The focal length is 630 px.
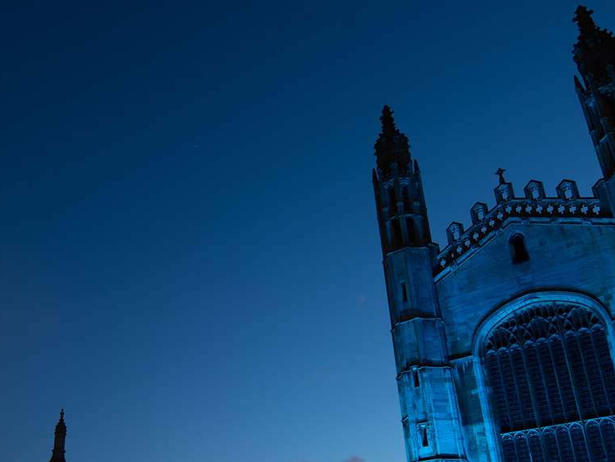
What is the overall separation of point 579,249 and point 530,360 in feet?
20.3

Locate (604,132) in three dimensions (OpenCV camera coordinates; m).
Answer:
(14.84, -4.78, 37.71)

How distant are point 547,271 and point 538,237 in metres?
2.21

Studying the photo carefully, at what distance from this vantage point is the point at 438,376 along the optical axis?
3494 centimetres

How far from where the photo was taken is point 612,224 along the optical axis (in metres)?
35.2

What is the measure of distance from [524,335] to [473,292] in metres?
3.62

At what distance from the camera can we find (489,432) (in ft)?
109

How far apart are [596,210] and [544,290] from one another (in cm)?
493

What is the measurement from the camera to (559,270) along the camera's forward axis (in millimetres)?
35538

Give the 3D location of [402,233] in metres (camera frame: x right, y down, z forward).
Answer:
(5.43, 0.36, 41.12)

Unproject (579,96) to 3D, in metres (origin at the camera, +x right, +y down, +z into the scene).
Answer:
(14.76, -7.23, 41.03)

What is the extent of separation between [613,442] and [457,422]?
658 centimetres

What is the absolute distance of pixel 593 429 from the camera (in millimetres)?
31347

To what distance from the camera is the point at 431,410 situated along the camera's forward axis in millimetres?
33567

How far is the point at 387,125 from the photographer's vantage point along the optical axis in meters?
47.7

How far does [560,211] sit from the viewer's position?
37.2 m

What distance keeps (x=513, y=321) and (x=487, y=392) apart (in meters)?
4.02

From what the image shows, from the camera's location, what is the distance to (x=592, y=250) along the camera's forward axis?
116ft
